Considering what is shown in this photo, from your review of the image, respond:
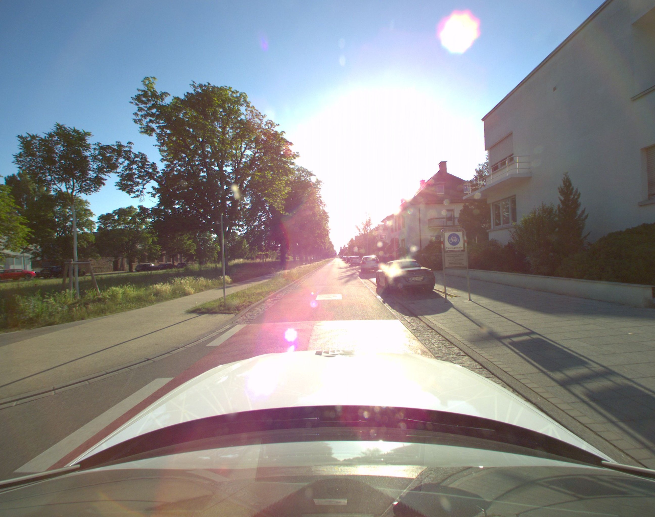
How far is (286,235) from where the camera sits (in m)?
39.1

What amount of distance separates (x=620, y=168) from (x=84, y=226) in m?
46.0

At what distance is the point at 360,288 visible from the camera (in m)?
11.9

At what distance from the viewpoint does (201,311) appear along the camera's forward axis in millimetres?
7257

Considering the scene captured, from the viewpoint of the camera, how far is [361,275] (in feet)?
63.9

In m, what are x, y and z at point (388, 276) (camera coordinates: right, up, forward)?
(2.23, -0.76, 9.69)

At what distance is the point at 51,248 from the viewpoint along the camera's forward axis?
29.6 m

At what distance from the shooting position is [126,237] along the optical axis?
39554 mm

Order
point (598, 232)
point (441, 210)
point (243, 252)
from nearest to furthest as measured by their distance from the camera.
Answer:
1. point (598, 232)
2. point (441, 210)
3. point (243, 252)

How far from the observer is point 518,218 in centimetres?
1279

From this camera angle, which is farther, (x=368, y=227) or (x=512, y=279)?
(x=368, y=227)

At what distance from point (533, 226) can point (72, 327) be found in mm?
15014

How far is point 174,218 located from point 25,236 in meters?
20.2

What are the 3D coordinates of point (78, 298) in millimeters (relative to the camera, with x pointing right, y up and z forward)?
(-7755, -1237, 7507)

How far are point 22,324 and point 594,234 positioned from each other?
1772 cm

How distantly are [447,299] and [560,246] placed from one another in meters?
5.10

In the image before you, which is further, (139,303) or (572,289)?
(139,303)

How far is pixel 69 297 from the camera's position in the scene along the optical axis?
7.45 metres

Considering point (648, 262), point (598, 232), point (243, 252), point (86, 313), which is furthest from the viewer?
point (243, 252)

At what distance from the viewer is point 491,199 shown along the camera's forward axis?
585 inches

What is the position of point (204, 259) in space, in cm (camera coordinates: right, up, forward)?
(-3088, -51, 5917)

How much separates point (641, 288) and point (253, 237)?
33774mm

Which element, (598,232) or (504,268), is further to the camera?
(504,268)
